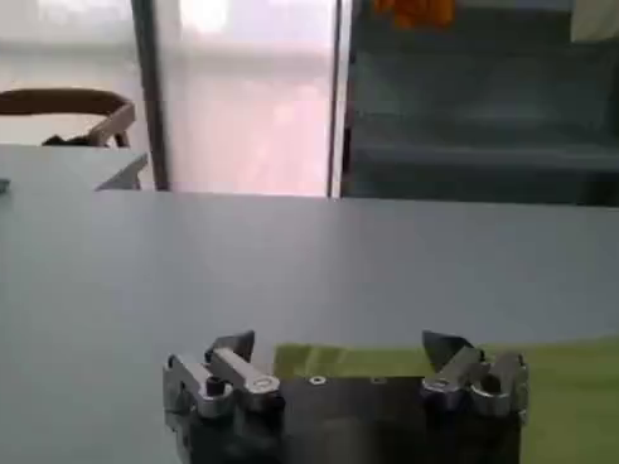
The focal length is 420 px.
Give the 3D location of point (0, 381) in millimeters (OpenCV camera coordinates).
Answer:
(-185, 89, 248)

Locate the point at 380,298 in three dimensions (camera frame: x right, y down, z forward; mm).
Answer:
(58, 54, 339)

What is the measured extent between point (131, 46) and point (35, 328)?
4.959 ft

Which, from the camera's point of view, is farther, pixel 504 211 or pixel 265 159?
pixel 265 159

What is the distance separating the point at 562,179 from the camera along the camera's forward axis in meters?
1.42

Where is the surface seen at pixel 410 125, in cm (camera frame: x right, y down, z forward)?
(30.6, -32.2, 125.9)

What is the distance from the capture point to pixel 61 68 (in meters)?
1.57

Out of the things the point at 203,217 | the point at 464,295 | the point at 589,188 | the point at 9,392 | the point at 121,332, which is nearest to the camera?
the point at 9,392

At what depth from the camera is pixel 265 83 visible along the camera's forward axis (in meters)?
1.54

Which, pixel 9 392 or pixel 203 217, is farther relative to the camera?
pixel 203 217

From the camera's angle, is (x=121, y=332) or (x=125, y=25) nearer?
(x=121, y=332)

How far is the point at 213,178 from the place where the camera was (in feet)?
5.60

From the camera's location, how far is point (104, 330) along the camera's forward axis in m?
0.29

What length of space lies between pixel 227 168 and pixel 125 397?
150.4 centimetres

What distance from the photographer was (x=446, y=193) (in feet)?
4.77

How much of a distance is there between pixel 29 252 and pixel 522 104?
1.42 m

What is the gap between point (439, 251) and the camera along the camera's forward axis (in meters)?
0.42

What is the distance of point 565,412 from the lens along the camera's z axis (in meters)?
0.24

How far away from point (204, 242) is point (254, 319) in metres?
0.14

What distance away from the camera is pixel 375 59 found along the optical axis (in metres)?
1.30

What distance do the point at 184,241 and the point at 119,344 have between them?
15.5 cm

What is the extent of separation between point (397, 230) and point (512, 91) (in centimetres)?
113.0

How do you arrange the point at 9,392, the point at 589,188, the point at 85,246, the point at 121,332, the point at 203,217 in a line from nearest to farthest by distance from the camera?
the point at 9,392 → the point at 121,332 → the point at 85,246 → the point at 203,217 → the point at 589,188
